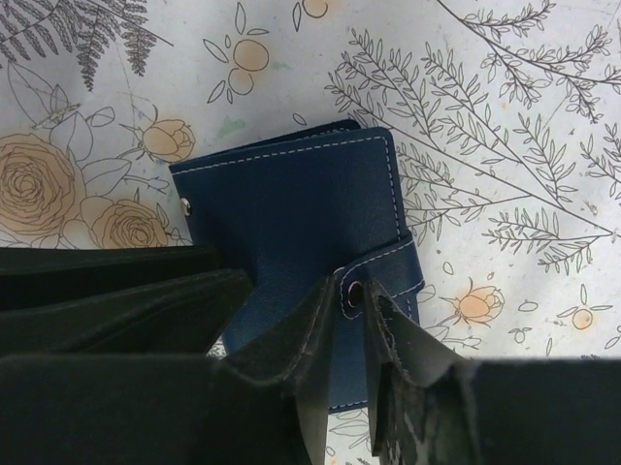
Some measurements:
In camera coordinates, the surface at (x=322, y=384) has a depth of 3.9 inches.
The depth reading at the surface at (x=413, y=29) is 6.0 inches.
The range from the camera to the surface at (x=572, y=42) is 5.9 inches.
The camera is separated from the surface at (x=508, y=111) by 6.1 inches.
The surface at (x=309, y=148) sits 5.8 inches from the camera.
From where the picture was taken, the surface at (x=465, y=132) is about 6.2 inches away.
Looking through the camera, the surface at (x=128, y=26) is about 6.1 inches away.
